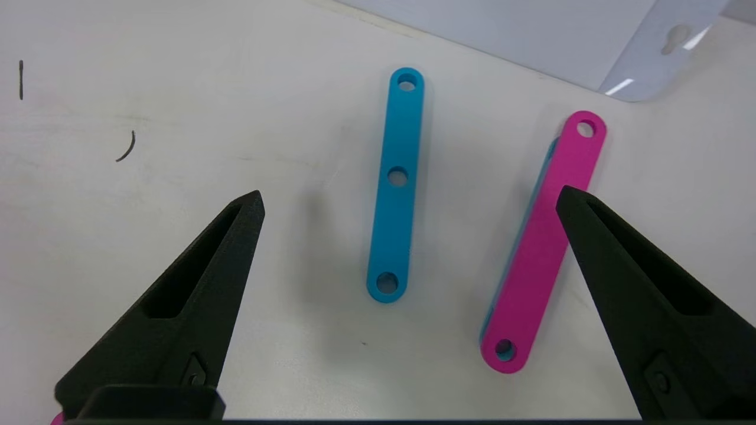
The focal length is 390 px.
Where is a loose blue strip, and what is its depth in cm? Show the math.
Pixel: (393, 224)
Opposite edges: (385, 303), (408, 68)
Size in the image = sqrt((408 - 385)^2 + (303 - 68)^2) = 236 px
Real size: about 11.8 cm
Depth = focal length * real size / size in the image = 390 * 11.8 / 236 = 19.5 cm
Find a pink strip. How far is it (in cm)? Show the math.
Pixel: (546, 242)
Opposite edges: (495, 369), (590, 111)
Size in the image = sqrt((590 - 495)^2 + (369 - 111)^2) = 275 px
Real size: about 13.0 cm
Depth = focal length * real size / size in the image = 390 * 13.0 / 275 = 18.4 cm
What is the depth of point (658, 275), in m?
0.09
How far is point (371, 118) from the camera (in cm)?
19.8
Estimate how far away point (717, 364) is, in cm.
6.7
